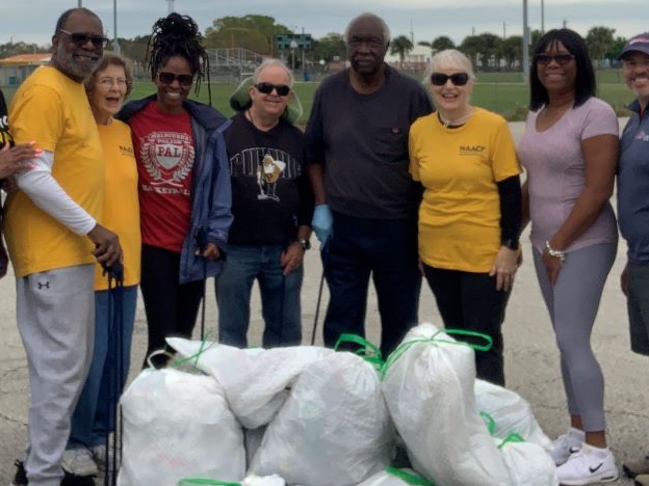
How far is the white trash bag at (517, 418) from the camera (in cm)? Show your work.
Opposite edges: (476, 379), (549, 448)
True size: about 37.8 cm
Size in pixels = sqrt((549 - 476)^2 + (448 - 379)^2) = 100 px
Focal length: about 1090 px
Depth = focal length * true size / size in pixels = 1090 * 37.8 / 100 = 412.0 cm
